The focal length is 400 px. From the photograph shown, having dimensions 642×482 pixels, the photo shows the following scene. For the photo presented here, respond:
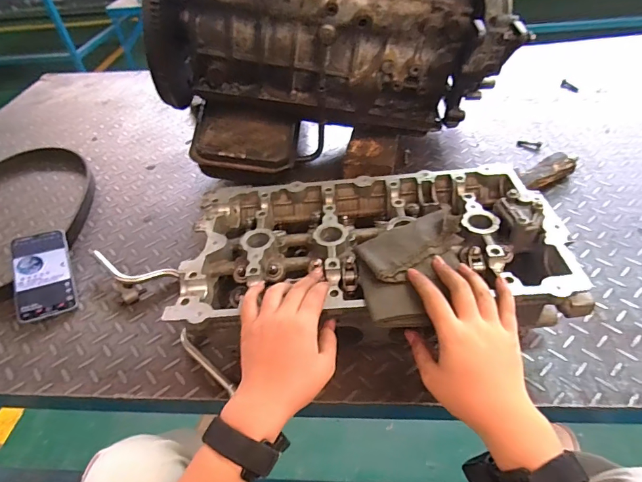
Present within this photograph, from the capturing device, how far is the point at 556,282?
41.2 cm

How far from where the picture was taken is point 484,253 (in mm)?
457

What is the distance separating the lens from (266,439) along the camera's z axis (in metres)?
0.348

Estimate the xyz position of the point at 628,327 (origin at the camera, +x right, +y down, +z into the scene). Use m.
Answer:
(0.391, 0.110, 0.510)

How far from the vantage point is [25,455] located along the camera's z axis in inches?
41.46

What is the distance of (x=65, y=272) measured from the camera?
626 mm

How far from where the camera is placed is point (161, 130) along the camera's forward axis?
926mm

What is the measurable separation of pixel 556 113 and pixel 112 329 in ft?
3.068

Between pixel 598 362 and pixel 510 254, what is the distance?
0.172 m

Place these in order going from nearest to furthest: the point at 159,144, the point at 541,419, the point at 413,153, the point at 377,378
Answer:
the point at 541,419 < the point at 377,378 < the point at 413,153 < the point at 159,144

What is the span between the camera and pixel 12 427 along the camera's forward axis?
3.658ft

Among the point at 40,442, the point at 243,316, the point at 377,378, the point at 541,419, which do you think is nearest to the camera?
the point at 541,419

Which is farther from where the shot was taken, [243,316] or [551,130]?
[551,130]

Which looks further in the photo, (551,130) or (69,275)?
(551,130)

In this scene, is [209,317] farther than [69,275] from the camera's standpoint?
No

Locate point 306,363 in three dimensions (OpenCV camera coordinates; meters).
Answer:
(-0.013, 0.115, 0.376)

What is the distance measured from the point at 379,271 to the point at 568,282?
0.631 ft

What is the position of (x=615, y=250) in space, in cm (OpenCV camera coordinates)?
(43.9, 1.4, 59.8)

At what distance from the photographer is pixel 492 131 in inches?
33.20

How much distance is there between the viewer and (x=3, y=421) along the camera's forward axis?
1.125 meters

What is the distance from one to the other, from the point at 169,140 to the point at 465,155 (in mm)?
642

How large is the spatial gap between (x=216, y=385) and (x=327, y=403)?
141 mm

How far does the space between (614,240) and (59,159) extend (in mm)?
1071
